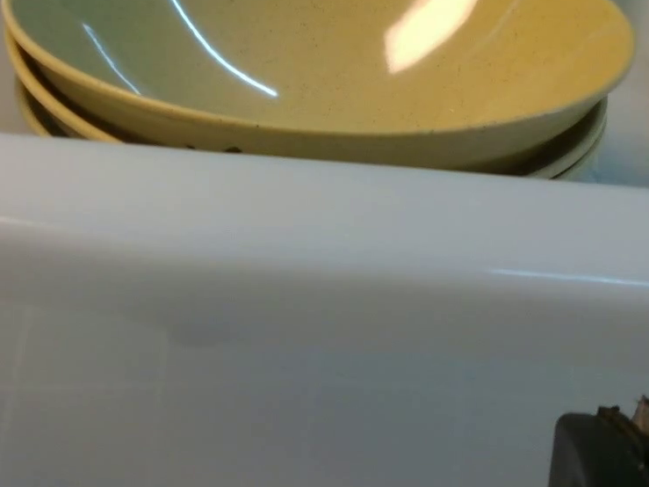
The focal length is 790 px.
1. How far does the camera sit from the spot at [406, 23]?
379 mm
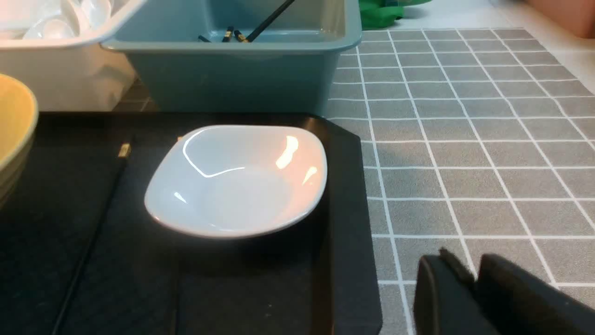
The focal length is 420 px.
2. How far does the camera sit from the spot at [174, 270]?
294 mm
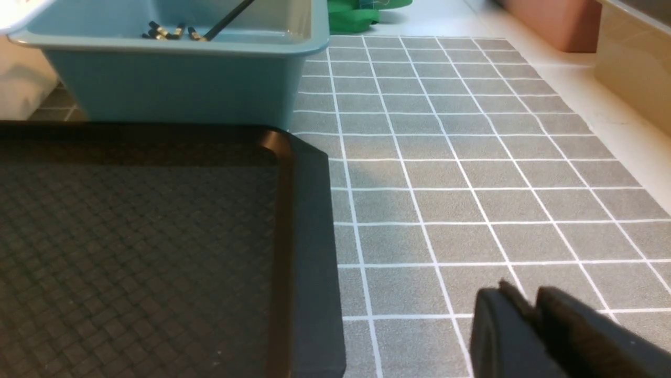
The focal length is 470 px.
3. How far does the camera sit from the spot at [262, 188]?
371 mm
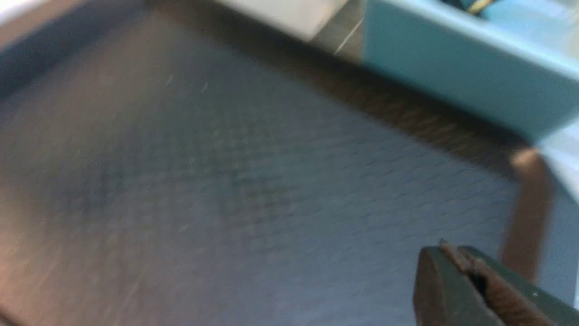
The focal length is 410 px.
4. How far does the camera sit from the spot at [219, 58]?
371 mm
